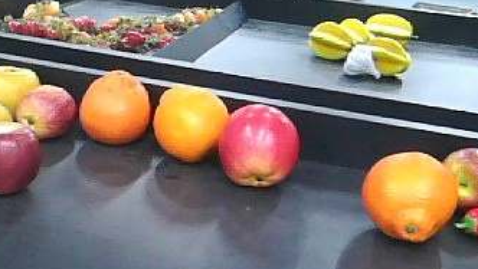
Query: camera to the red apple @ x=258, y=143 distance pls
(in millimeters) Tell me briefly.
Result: From where the picture was taken, the red apple @ x=258, y=143 is about 811 mm away.
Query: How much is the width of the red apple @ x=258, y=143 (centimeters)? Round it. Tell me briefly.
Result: The real-world width of the red apple @ x=258, y=143 is close to 9 cm.
